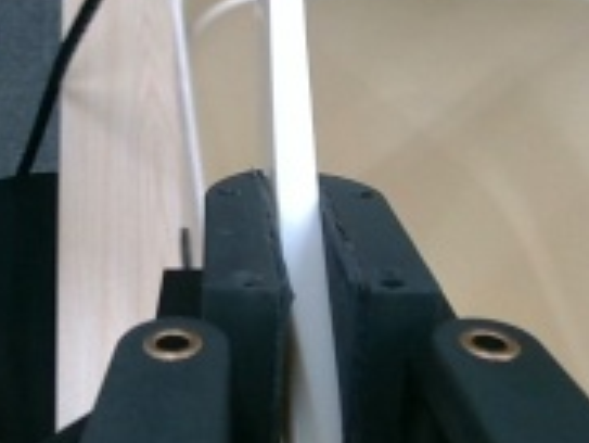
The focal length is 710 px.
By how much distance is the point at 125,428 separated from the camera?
6.0 cm

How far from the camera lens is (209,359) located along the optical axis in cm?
6.9

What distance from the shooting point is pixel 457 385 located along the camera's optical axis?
6.8 cm

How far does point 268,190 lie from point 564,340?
206 millimetres

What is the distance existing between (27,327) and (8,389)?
0.149ft

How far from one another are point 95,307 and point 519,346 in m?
0.39

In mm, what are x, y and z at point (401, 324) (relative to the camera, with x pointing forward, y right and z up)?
(78, 11, -11)

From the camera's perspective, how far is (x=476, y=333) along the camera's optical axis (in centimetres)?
7.6

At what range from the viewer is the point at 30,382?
1.559 feet

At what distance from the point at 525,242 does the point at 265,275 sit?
0.22 metres

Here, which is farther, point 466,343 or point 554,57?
point 554,57

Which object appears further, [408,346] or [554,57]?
[554,57]

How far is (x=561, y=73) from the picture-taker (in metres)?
0.25

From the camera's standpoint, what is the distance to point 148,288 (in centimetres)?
45.1

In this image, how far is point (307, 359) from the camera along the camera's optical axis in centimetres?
8.6

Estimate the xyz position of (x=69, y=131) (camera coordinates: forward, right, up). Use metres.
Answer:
(0.504, -0.166, 0.066)

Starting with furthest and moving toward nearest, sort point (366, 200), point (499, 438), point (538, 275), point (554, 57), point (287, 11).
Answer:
point (538, 275), point (554, 57), point (287, 11), point (366, 200), point (499, 438)
